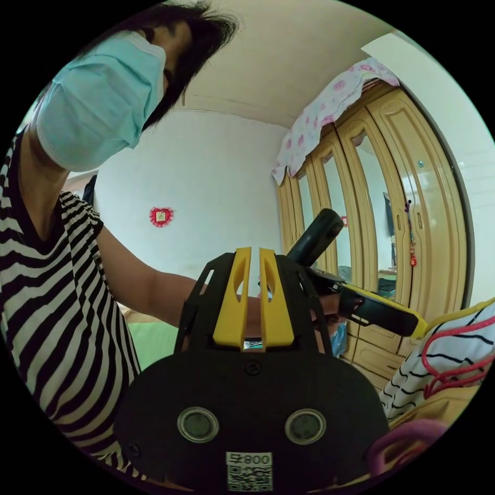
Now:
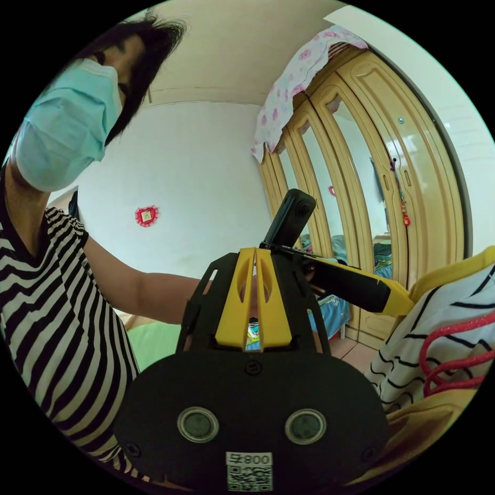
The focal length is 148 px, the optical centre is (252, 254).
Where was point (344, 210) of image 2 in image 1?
[354, 243]
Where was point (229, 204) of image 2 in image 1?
[243, 220]
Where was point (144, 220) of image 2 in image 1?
[158, 220]
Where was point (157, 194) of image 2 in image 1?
[174, 197]
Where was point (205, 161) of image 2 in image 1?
[226, 174]
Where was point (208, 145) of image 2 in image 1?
[231, 159]
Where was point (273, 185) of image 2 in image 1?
[289, 208]
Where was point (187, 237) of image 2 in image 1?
[197, 245]
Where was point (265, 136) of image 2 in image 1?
[288, 160]
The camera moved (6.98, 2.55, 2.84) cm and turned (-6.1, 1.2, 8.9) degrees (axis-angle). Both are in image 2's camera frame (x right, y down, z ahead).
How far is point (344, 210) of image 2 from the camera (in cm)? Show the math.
Match in image 1: (354, 243)
Lens distortion: too large to triangulate
Depth ≈ 121.7 cm
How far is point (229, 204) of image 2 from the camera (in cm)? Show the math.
Match in image 1: (243, 220)
Lens distortion: small
With the camera's turn undone = (243, 220) rotated by (6.1, -1.2, -8.9) degrees = (233, 205)
Shift in x = 233 − 229 = 4 px, too small to triangulate
Depth ≈ 228.0 cm
